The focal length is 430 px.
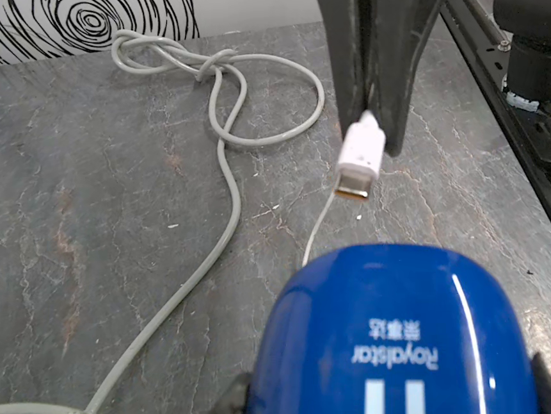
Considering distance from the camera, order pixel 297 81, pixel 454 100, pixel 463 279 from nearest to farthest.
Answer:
pixel 463 279 < pixel 454 100 < pixel 297 81

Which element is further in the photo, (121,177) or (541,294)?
(121,177)

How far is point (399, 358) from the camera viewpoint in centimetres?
7.7

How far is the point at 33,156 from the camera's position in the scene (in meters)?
0.541

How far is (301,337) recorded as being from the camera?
0.280 ft

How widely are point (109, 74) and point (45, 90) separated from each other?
7.5cm

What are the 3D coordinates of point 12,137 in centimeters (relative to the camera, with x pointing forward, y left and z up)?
(57.7, 28.3, 8.0)

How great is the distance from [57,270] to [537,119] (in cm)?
44.5

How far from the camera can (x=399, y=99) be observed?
11.1 cm

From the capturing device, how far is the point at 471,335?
7.6cm

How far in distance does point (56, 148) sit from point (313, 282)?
0.513m

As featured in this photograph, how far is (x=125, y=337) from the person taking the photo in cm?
36.1

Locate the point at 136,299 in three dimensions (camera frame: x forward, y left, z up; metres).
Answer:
(0.381, 0.098, -0.063)

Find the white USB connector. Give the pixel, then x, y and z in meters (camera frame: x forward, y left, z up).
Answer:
(361, 151), at (0.107, -0.022, 0.013)

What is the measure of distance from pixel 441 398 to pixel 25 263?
429 mm

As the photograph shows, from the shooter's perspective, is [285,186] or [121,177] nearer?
[285,186]

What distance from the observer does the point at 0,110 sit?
62.1 centimetres

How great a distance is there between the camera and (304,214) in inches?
15.31
